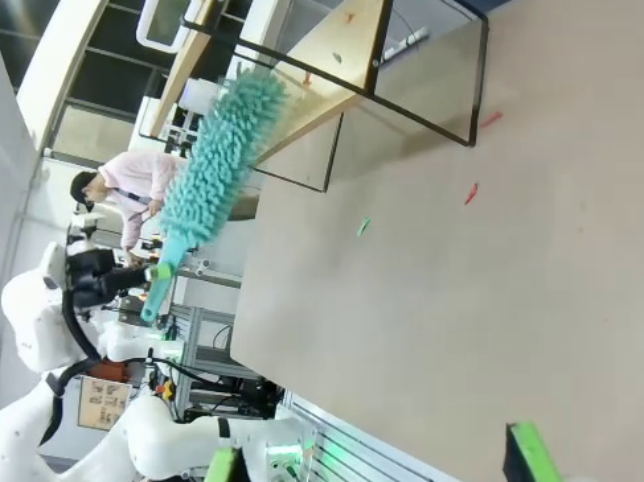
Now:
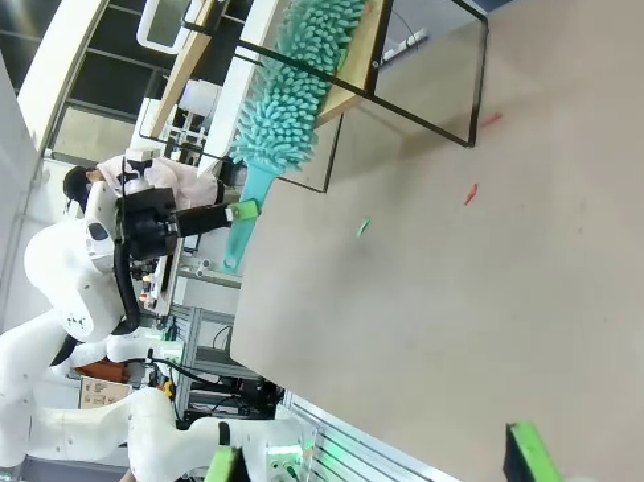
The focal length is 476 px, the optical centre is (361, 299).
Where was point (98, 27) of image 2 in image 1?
[98, 25]
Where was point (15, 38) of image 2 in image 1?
[14, 38]
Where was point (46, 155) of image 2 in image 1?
[46, 154]
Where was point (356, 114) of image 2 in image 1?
[356, 113]
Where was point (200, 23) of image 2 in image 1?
[199, 21]
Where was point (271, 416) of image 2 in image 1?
[271, 416]
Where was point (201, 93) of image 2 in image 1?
[201, 91]
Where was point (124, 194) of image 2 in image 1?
moved
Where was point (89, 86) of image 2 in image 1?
[88, 85]
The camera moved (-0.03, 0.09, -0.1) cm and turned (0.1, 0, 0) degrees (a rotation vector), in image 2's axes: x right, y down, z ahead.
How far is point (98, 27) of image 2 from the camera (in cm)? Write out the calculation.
In image 1: (98, 25)
Lens distortion: too large to triangulate
Depth by eye ≈ 478.1 cm
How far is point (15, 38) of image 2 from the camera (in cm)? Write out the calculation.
In image 1: (14, 38)
Lens distortion: too large to triangulate
Depth by eye ≈ 409.6 cm
